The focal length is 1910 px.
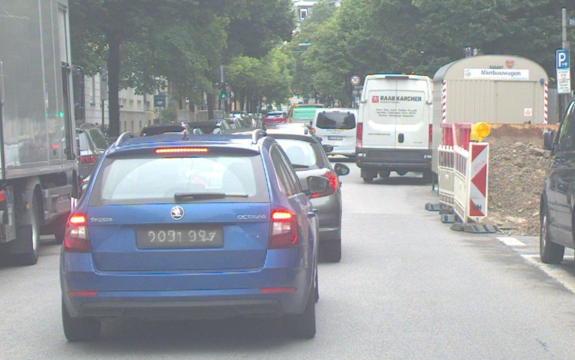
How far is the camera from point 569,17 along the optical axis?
171 feet

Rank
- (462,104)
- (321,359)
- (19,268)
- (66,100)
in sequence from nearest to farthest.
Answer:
(321,359)
(19,268)
(66,100)
(462,104)

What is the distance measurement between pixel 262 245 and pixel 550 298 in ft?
16.9

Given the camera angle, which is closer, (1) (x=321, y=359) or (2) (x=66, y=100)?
(1) (x=321, y=359)

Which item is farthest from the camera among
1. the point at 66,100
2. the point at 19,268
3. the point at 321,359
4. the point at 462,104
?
the point at 462,104

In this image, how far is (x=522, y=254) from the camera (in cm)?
2236

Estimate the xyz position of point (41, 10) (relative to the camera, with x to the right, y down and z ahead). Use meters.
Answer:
(-2.49, -1.70, 19.31)

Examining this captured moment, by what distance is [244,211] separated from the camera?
1234 cm

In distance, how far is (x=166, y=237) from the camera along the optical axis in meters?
12.3

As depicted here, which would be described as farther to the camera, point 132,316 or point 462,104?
point 462,104

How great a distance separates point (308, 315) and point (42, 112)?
8.71 meters

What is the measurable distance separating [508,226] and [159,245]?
48.9 feet

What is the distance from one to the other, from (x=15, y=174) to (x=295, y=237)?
721cm

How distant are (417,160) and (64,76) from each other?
2460 centimetres

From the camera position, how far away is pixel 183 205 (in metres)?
12.3

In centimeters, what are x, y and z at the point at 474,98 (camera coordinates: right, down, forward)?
(381, -164, 3885)

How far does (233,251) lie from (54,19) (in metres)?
10.5

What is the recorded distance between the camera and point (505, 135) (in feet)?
102

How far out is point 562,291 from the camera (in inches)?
687

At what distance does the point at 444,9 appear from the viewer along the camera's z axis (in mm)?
51031

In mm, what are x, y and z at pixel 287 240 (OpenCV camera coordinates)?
(3, 384, 12397)

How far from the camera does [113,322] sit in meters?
12.6

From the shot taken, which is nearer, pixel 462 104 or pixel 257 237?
pixel 257 237
